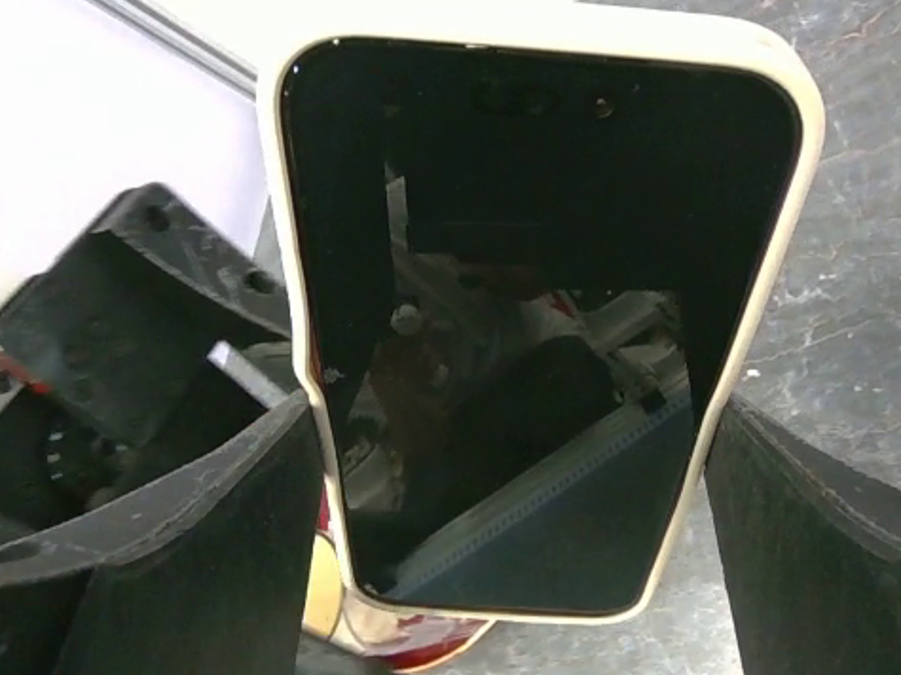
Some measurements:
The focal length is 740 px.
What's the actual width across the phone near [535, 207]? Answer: From the image, the width of the phone near [535, 207] is estimated at 8.0 cm.
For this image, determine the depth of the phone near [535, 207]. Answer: The camera sees the phone near [535, 207] at a depth of 12.0 cm.
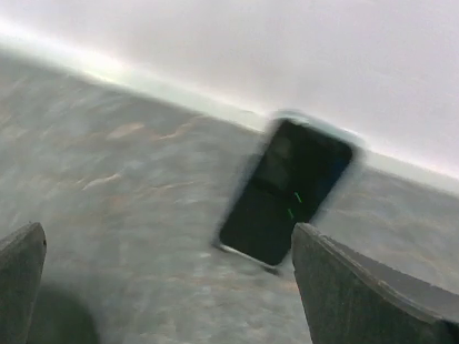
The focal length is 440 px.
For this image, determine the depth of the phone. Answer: The camera sees the phone at a depth of 33.5 cm.
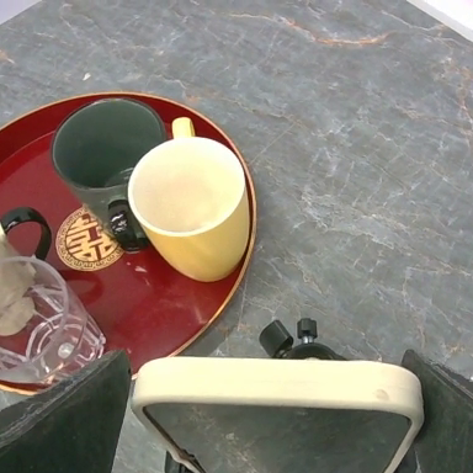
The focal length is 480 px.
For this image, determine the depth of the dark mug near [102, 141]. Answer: The camera sees the dark mug near [102, 141] at a depth of 40.4 cm.
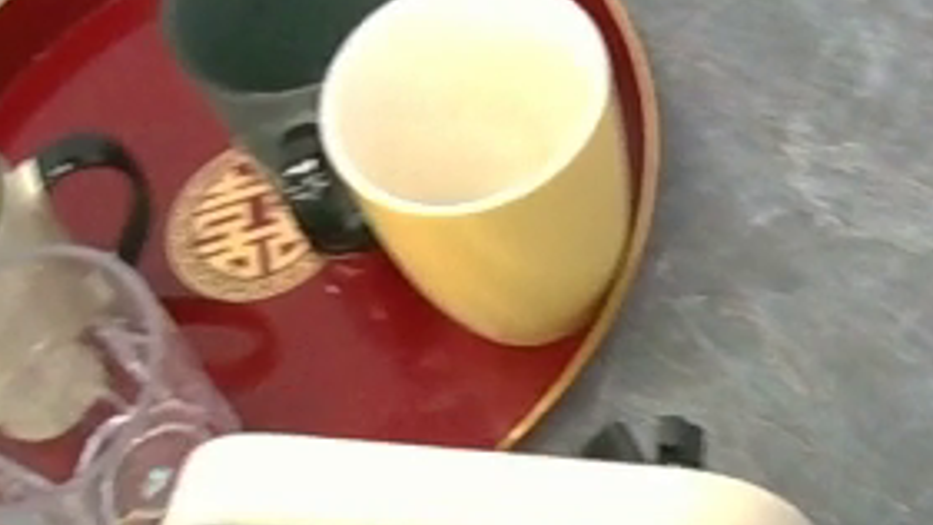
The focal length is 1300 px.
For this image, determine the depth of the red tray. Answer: The camera sees the red tray at a depth of 45.6 cm.
